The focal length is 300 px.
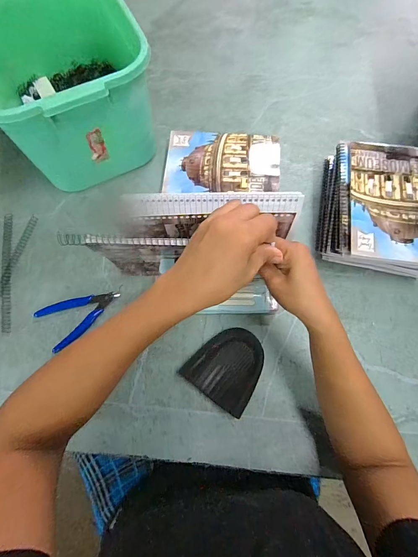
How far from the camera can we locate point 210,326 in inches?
17.94

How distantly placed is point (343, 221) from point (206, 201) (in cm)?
22.6

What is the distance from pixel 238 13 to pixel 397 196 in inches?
23.47

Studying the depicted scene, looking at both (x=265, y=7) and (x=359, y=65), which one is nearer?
(x=359, y=65)

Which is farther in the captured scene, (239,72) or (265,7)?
(265,7)

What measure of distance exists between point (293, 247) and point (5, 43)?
2.105ft

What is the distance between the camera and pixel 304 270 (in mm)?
303

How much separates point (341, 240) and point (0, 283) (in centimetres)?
53.9

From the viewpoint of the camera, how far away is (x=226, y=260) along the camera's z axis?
0.805ft

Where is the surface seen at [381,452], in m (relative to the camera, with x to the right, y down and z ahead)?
(0.179, 0.181, 0.309)

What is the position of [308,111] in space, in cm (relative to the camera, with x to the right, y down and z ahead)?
(19.7, -33.1, 58.9)

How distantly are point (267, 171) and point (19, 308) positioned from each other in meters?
0.466

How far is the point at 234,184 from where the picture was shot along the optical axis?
50.6 cm

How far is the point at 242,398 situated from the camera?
41.2cm

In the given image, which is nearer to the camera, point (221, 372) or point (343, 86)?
point (221, 372)

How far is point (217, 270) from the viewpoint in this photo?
0.247 metres

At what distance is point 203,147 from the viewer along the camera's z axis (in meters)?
0.533

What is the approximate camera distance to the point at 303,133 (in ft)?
1.902

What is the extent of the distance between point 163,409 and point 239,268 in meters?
0.279

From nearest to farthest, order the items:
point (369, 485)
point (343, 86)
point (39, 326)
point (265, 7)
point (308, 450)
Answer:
point (369, 485), point (308, 450), point (39, 326), point (343, 86), point (265, 7)

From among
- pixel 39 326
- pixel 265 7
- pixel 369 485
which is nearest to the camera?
pixel 369 485

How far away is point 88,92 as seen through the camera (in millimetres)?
368

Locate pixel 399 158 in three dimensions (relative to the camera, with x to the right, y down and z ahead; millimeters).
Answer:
(295, -186, 459)
